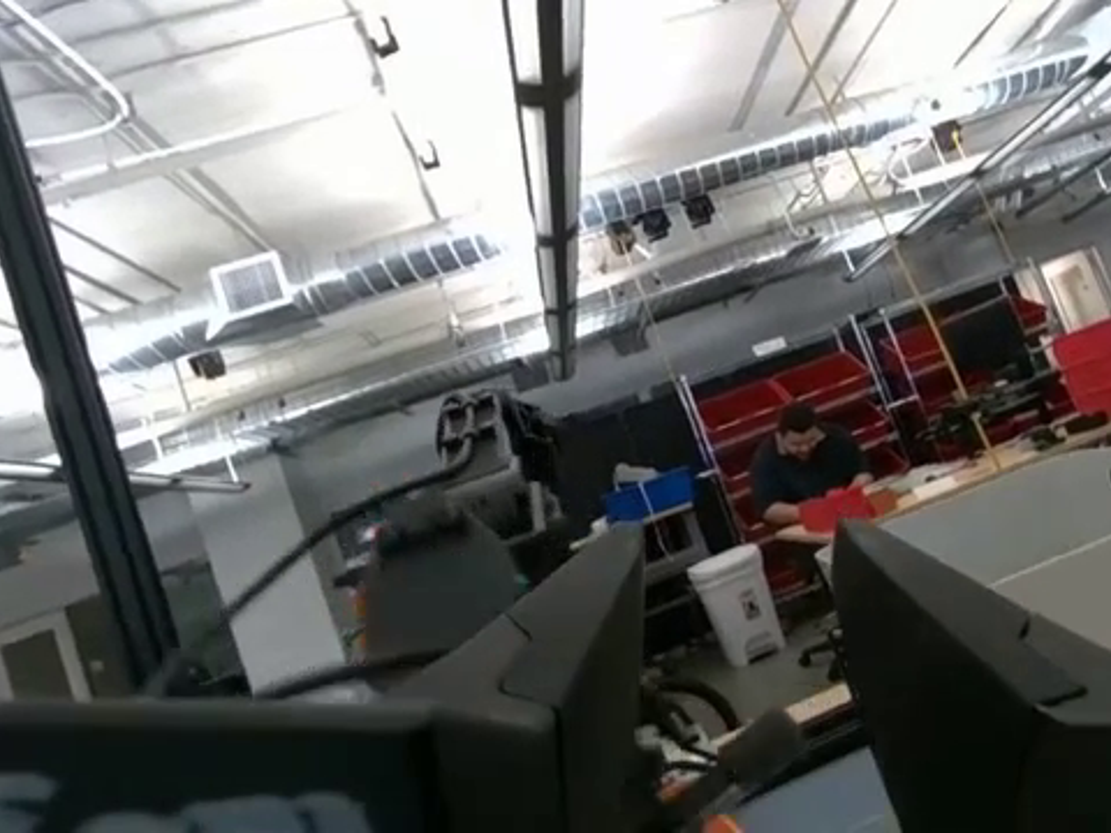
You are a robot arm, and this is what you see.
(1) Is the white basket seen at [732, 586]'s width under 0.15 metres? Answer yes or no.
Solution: no
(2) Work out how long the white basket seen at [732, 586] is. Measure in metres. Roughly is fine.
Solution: 0.5 metres.
